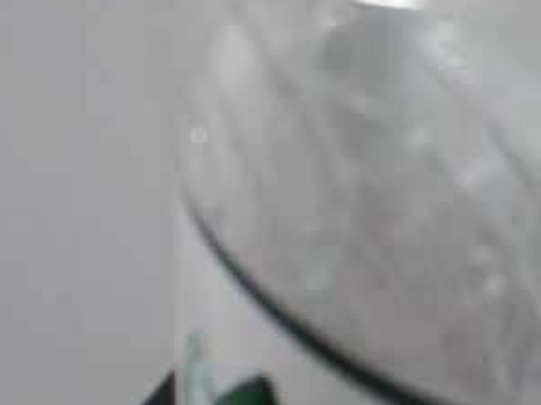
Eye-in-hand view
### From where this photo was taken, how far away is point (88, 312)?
I'd estimate 29.9cm.

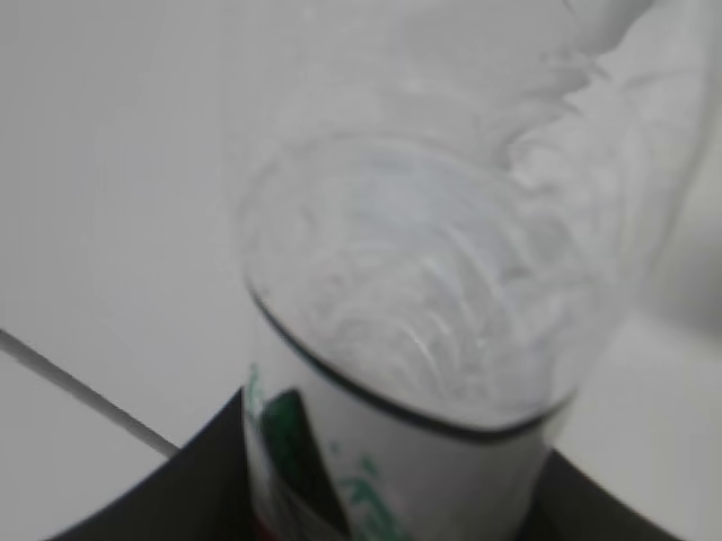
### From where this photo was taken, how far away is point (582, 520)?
I'd estimate 7.0cm.

